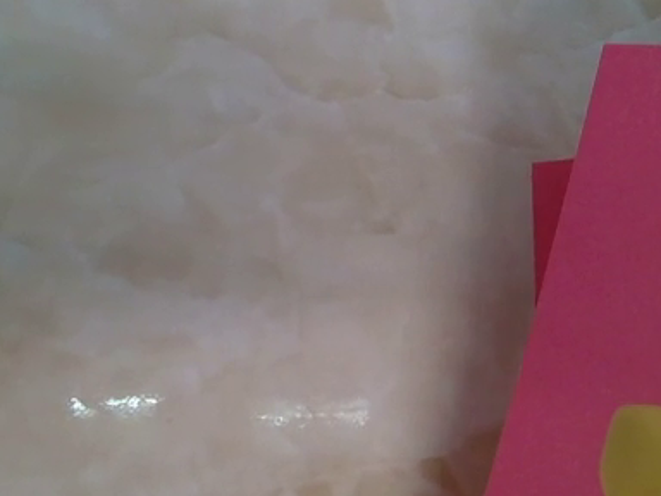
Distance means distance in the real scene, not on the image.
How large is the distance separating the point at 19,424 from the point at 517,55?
19.1 centimetres

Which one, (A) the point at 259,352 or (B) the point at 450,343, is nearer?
(A) the point at 259,352

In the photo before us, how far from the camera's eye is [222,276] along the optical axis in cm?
18.1

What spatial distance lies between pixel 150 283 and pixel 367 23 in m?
0.106

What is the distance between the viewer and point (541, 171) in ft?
0.740

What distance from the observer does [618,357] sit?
0.162 metres

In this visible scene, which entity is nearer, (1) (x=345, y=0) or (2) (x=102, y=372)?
(2) (x=102, y=372)

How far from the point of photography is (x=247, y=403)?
179 millimetres

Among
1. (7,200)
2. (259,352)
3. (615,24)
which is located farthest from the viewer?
(615,24)

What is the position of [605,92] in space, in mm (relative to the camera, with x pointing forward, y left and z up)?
(166, -65, 37)

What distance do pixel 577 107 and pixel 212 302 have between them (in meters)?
0.148

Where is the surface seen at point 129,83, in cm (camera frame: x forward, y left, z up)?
(17.7, 5.4, 4.5)

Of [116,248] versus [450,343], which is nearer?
[116,248]

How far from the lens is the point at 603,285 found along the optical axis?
16.4cm

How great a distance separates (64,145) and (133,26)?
0.130ft

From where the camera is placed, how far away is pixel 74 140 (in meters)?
0.169

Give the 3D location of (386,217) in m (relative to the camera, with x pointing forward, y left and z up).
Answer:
(0.204, -0.016, 0.009)

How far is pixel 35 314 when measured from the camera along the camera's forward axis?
160 millimetres

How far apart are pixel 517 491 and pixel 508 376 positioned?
0.170 feet

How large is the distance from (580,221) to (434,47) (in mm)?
84

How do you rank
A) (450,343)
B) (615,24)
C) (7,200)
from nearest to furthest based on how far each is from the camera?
(7,200) < (450,343) < (615,24)

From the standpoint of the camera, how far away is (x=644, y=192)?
0.535ft

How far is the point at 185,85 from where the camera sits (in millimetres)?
184
